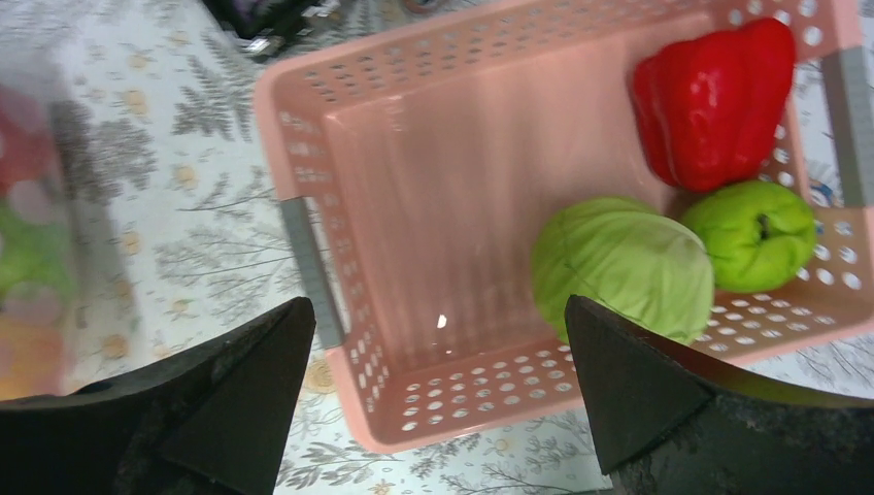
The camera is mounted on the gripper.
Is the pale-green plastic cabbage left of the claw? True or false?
False.
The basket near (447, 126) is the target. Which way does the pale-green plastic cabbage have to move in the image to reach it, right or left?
Left.
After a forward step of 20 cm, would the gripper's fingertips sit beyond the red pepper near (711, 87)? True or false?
True.
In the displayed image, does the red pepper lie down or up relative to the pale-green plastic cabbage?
Up.
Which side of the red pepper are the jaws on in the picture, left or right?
Left.
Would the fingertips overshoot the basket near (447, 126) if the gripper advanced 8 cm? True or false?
False.
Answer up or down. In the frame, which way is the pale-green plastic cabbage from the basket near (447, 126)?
Down.
